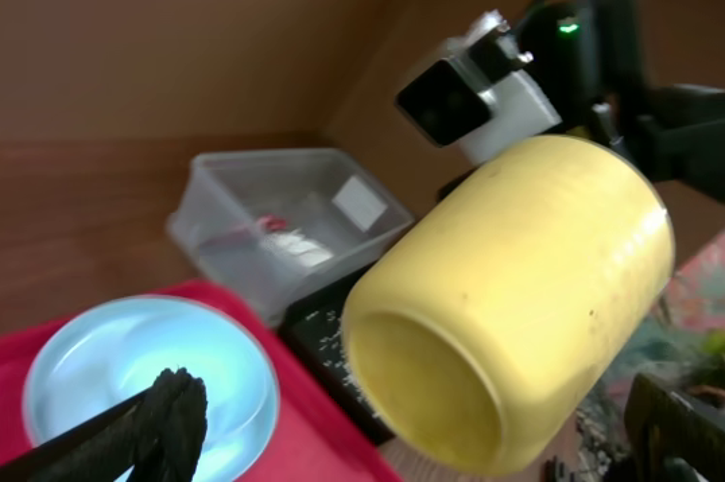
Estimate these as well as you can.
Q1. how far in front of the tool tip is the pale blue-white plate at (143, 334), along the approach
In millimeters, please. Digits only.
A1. 236

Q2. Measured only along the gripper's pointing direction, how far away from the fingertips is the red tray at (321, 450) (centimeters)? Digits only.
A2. 21.6

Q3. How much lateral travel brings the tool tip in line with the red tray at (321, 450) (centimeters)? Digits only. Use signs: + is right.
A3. -9.1

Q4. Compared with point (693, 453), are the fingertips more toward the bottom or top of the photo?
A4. top

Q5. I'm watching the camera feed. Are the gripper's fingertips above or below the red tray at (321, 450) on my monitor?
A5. above

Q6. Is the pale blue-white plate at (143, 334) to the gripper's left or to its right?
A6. left

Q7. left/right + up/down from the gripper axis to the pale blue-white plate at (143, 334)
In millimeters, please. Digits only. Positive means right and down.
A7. [-240, 171]

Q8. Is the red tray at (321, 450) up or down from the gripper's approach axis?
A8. down

